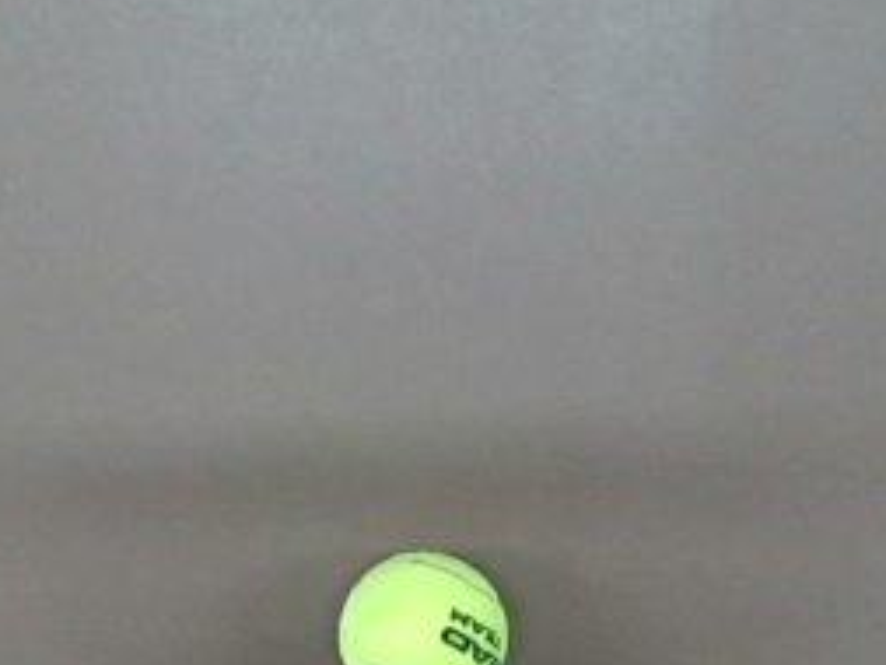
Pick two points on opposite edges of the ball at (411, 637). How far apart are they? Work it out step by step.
Physical span ~ 6.1 cm
Edge pixels: (337, 637), (509, 637)
Span in pixels = 509 - 337 = 172 px
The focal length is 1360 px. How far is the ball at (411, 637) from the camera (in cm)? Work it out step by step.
Depth = focal length * physical span / span in pixels = 1360 * 6.1 / 172 = 48.2 cm
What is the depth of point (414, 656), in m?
0.474
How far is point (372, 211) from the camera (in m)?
0.489
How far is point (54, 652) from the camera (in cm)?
54.3
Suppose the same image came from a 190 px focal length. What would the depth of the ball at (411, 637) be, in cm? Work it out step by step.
Depth = focal length * physical span / span in pixels = 190 * 6.1 / 172 = 6.7 cm
